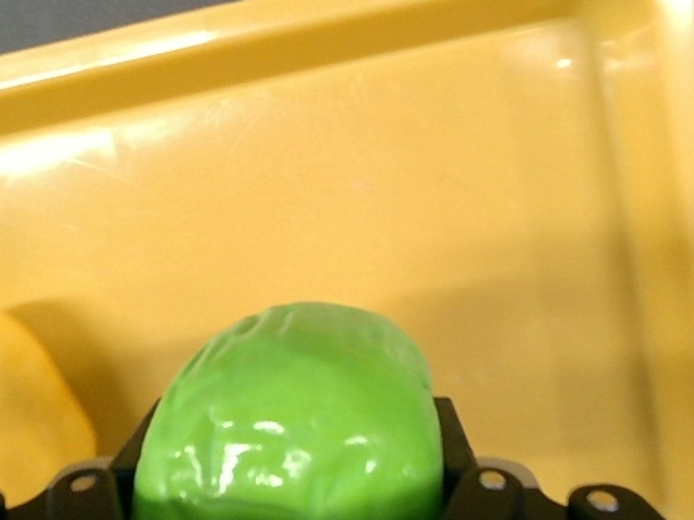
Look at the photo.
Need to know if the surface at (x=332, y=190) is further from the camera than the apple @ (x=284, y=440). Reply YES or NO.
YES.
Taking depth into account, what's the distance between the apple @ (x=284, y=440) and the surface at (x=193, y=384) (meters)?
0.024 meters.
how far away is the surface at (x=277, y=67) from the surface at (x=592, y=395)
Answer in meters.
0.187 meters.
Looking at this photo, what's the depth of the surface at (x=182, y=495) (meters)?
0.106 meters.
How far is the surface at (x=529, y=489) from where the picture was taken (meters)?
0.115 meters.
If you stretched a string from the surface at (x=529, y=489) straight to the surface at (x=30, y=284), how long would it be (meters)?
0.215 meters.
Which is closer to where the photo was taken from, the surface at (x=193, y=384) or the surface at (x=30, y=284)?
The surface at (x=193, y=384).
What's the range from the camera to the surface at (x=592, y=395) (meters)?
0.244 meters.
